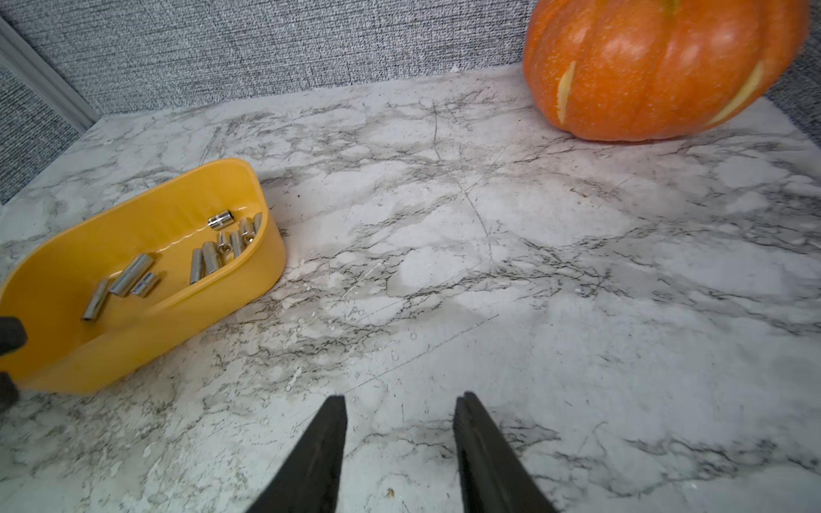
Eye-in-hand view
Question: Which way, left or right in the camera's view, would the orange pumpkin at x=639, y=70 move if kicked on the side turned toward the small socket at x=223, y=218?
1: left 2: right
Answer: 2

Question: If the small socket at x=223, y=218 stays put and the orange pumpkin at x=639, y=70 is nudged sideways toward it, is the orange pumpkin at x=639, y=70 nudged right or left?
1: left 2: right
Answer: 1

